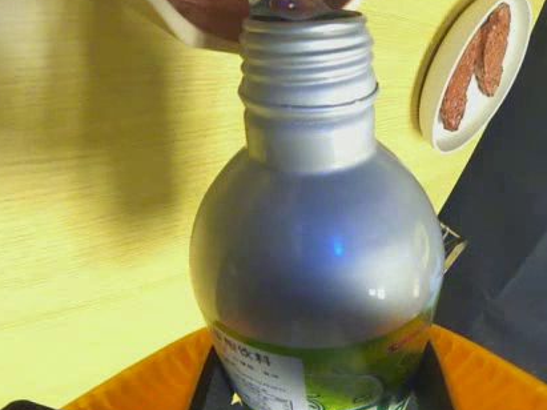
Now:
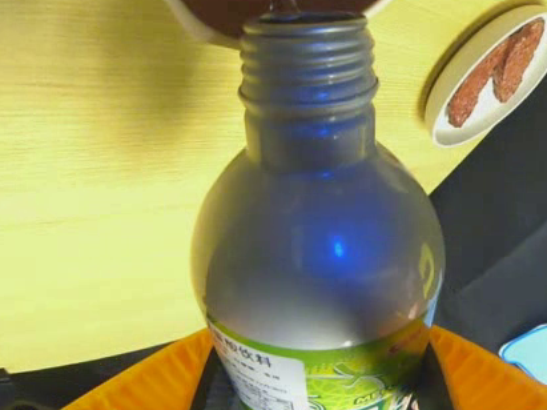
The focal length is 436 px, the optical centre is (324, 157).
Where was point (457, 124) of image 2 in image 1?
[453, 128]
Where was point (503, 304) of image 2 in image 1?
[546, 293]
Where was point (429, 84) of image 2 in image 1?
[416, 92]
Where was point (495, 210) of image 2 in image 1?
[513, 205]
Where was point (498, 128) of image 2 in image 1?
[492, 123]
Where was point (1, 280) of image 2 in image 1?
[38, 376]
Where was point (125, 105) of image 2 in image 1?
[121, 170]
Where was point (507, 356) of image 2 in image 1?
out of view
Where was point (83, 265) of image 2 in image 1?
[118, 347]
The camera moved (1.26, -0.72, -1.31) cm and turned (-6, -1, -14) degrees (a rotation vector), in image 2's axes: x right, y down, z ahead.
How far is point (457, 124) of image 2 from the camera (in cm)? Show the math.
Same point in image 1: (453, 128)
Lens distortion: too large to triangulate
Depth by eye ≈ 44.9 cm
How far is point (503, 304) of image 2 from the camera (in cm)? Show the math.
Same point in image 1: (546, 293)
Lens distortion: too large to triangulate
Depth by eye ≈ 62.8 cm
